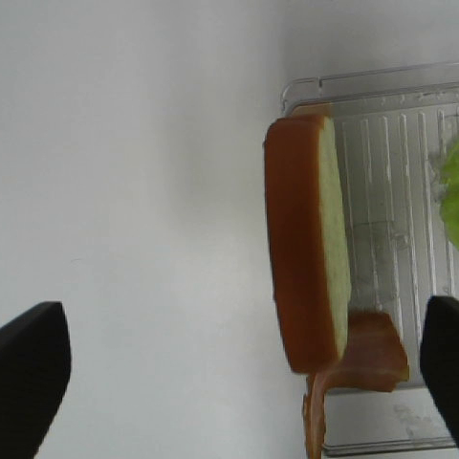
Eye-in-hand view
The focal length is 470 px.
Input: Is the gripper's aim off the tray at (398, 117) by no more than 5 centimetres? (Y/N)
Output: N.
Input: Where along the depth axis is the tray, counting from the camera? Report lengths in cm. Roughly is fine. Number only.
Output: 29
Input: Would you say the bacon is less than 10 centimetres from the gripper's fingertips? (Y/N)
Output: N.
